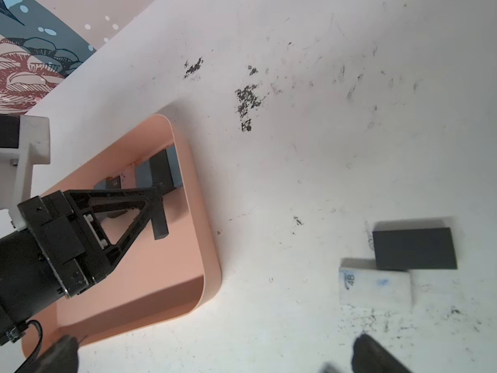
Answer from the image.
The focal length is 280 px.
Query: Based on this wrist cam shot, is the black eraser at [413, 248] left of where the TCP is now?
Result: No.
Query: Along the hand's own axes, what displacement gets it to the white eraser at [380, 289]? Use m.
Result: 0.112 meters right / 0.053 meters down / 0.081 meters forward.
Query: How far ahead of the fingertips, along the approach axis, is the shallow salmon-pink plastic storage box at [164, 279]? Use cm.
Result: 16.1 centimeters.
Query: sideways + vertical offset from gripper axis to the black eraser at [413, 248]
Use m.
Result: 0.132 meters right / 0.027 meters down.
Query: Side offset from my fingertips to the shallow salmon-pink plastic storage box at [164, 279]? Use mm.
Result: 56 millimeters left.
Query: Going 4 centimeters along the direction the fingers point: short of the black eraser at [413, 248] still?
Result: Yes.
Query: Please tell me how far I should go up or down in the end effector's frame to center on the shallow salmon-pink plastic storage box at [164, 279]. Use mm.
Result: 120 millimeters down.
